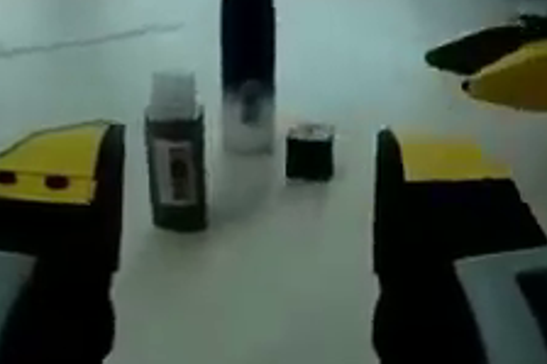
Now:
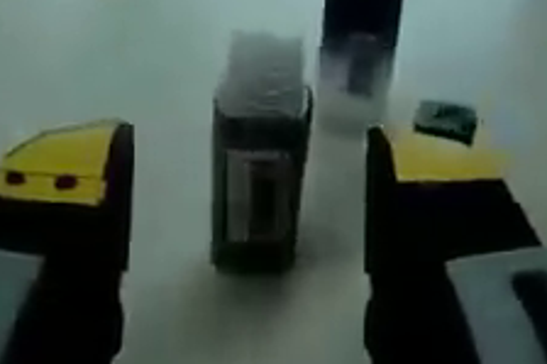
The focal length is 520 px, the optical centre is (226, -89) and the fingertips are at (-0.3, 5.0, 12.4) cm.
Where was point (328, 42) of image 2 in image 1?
[227, 88]
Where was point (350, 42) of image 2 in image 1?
[243, 87]
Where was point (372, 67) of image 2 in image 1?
[257, 102]
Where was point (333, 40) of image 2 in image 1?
[231, 86]
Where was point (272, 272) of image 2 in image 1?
[194, 243]
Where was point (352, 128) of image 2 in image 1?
[252, 150]
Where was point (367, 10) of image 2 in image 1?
[253, 63]
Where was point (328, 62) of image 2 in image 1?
[228, 103]
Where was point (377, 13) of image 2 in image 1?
[259, 64]
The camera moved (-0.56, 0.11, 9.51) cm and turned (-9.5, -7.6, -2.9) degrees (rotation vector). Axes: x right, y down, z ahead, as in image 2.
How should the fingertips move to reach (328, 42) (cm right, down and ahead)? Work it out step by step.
Same point in image 1: (227, 88)
Lens distortion: too large to triangulate
Depth by eye ≈ 20.1 cm
Right of the camera ≈ 4.1 cm
Down from the camera ≈ 5.3 cm
From the fingertips = (right, down, depth) - fingertips = (4.1, 5.3, 20.1) - (-0.3, 5.0, 12.4) = (4.4, 0.3, 7.7) cm
Is that point where the fingertips would close? no
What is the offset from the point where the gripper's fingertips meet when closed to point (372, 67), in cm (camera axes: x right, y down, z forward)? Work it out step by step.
Same point in image 1: (257, 102)
Lens distortion: too large to triangulate
Depth by eye ≈ 19.2 cm
Right of the camera ≈ 5.7 cm
Down from the camera ≈ 6.1 cm
From the fingertips = (right, down, depth) - fingertips = (5.7, 6.1, 19.2) - (-0.3, 5.0, 12.4) = (6.0, 1.1, 6.8) cm
Is that point where the fingertips would close? no
